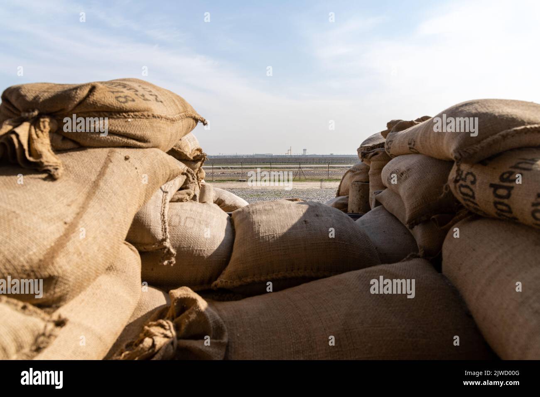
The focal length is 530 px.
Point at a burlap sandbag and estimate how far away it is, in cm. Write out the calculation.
Pixel: (355, 319)
Edge pixels: (223, 321), (470, 317)
Size in pixels = sqrt((470 - 223)^2 + (321 - 317)^2) = 247 px
True size: about 50.0 cm
Depth = focal length * true size / size in pixels = 530 * 50.0 / 247 = 107.3 cm
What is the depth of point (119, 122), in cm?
113.3
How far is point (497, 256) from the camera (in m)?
1.071
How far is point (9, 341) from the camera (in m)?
0.947
